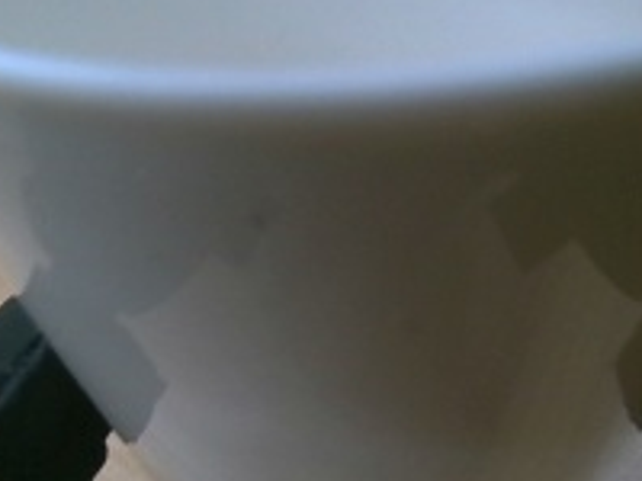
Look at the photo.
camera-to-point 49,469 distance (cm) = 7.3
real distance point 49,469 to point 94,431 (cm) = 1.1
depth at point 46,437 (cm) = 7.2
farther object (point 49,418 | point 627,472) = point 627,472
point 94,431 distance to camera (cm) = 8.3
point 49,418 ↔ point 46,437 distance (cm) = 0.2
